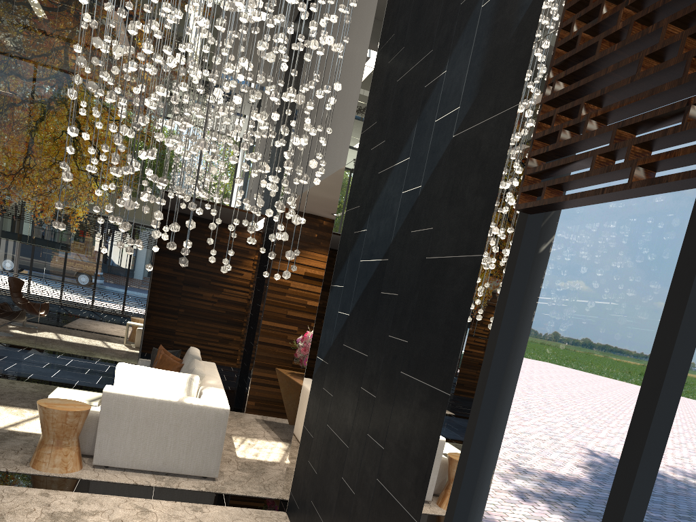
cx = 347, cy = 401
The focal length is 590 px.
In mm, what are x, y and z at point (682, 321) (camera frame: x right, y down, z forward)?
(715, -171, 1254)

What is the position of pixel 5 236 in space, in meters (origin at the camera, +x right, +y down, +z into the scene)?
(-4.25, -2.05, 7.27)

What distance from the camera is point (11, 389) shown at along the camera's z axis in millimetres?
6756

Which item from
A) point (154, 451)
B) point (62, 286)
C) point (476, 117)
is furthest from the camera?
point (62, 286)

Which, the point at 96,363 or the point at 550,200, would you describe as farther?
the point at 96,363

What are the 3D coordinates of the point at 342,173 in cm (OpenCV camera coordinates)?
(-4, -192, 493)

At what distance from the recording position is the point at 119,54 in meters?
2.37

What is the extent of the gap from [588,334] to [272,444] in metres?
5.40

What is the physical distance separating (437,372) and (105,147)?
1.67 meters

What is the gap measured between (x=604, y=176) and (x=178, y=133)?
8.17m

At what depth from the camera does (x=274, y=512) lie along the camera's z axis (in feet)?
15.4

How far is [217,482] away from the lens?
5.13 meters

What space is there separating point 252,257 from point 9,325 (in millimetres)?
4882

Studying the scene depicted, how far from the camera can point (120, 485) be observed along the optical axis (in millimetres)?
4628

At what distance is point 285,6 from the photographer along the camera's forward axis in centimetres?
837

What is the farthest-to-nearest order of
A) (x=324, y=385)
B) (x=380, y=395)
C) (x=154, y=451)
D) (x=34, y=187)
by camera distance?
(x=34, y=187), (x=154, y=451), (x=324, y=385), (x=380, y=395)

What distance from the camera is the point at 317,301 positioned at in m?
8.01

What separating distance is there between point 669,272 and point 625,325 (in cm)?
16

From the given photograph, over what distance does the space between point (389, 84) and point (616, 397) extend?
10.2ft

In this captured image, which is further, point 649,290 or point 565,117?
point 565,117

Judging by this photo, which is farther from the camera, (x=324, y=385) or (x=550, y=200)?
(x=324, y=385)

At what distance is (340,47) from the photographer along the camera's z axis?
2.80 meters

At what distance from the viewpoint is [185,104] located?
3044 millimetres
